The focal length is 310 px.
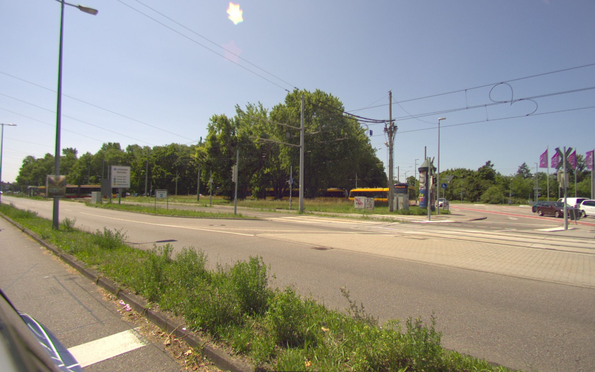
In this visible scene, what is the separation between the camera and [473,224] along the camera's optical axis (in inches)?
799

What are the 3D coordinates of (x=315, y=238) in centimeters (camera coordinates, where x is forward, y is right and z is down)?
(1162, 84, 194)

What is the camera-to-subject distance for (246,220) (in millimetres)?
19922

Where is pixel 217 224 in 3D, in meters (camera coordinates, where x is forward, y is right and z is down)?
(16.85, -4.12, 2.12)

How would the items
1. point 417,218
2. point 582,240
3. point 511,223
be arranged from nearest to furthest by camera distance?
point 582,240 → point 511,223 → point 417,218

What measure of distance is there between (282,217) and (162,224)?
9.21 metres

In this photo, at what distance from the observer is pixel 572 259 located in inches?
320

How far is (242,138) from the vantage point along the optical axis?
44654mm

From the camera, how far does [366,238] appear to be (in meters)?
12.1

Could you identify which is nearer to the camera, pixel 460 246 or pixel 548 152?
pixel 460 246

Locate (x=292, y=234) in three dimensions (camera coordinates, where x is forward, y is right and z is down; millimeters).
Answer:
(12875, -5, 1987)

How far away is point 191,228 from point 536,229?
60.8ft

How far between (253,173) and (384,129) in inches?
997

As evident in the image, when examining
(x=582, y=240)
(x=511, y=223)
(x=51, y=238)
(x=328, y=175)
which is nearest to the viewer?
(x=51, y=238)

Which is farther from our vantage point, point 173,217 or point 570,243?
point 173,217

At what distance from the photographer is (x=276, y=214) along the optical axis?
90.6 feet

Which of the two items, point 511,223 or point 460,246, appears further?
point 511,223

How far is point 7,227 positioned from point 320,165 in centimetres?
4254

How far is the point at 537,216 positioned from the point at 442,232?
2361 cm

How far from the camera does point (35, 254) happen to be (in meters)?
7.63

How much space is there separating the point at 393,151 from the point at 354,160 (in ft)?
62.7

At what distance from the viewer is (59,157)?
11.8 meters

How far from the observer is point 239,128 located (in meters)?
47.5
